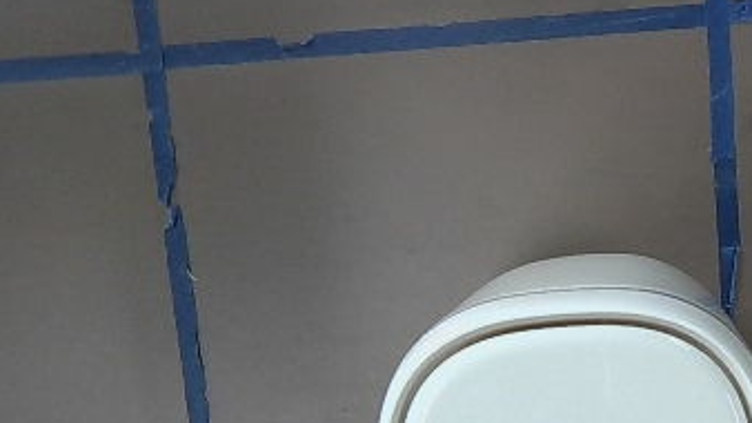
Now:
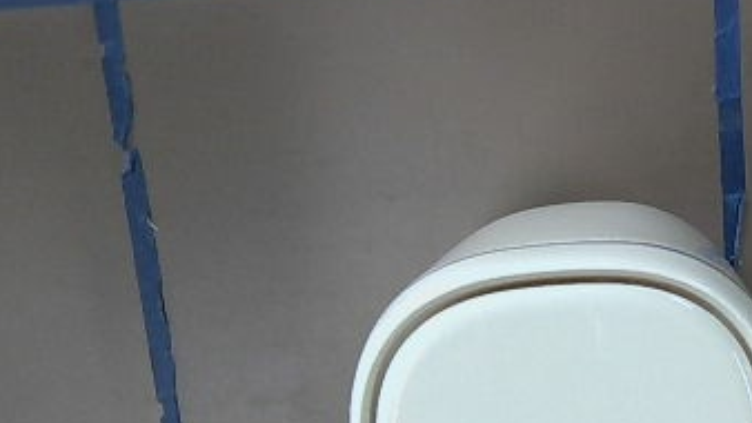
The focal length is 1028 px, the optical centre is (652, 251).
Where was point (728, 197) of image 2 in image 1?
[724, 249]
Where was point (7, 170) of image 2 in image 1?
[59, 225]
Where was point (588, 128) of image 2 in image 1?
[594, 185]
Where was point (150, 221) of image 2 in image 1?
[188, 272]
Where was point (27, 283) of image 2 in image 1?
[74, 330]
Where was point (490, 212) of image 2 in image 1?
[503, 264]
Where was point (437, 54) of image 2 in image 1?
[455, 119]
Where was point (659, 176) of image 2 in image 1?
[660, 230]
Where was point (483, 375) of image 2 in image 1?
[498, 409]
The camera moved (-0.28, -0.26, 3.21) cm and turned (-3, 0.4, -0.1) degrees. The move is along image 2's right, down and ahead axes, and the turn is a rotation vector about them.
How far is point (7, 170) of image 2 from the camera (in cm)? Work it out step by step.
Same point in image 1: (59, 225)
Lens distortion: small
With the camera's turn undone = (59, 225) rotated by (3, -0.4, 0.1) degrees = (48, 170)
Parallax in x = 48 - 7 = 41 px
Pixels from centre = 48 - 652 = -604 px
Depth = (focal length * move right - pixels from centre * move ahead) / parallax = (1028 * (-0.28) - (-604) * 3.21) / 41 = (-287.84 - (-1938.84)) / 41 = 1651 / 41 = 40.3 cm
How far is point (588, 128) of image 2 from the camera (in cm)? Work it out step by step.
Same point in image 1: (594, 185)
Lens distortion: small
With the camera's turn undone = (594, 185) rotated by (3, -0.4, 0.1) degrees = (587, 131)
Parallax in y = 131 - 128 = 3 px, too small to triangulate
Depth: about 41.3 cm
